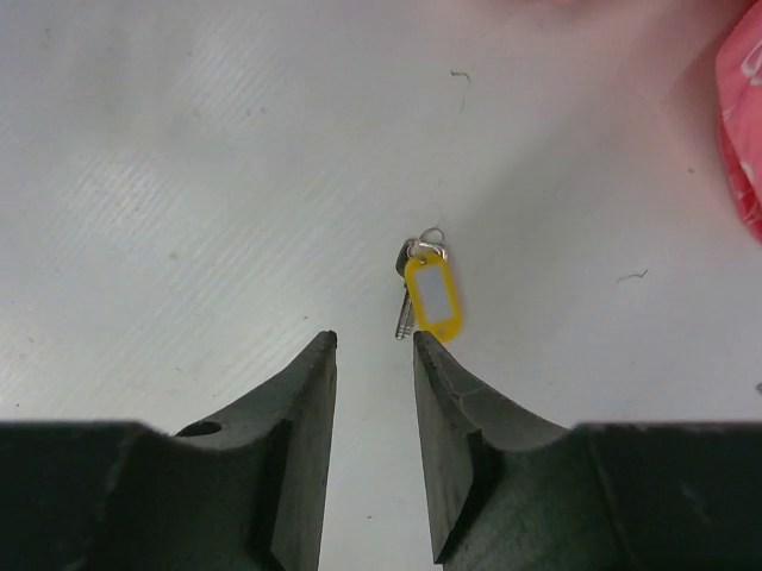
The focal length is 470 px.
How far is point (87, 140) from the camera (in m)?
0.206
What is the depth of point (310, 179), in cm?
21.7
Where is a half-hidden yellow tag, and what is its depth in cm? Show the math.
Pixel: (430, 282)
Edges: (412, 303), (455, 291)
Span in pixels = √((455 − 412)² + (303 − 291)²) = 45 px
Physical span ≈ 2.2 cm
Distance from the camera = focal length × physical span ÷ span in pixels = 470 × 2.2 ÷ 45 = 23.0 cm
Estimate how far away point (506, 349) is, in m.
0.248
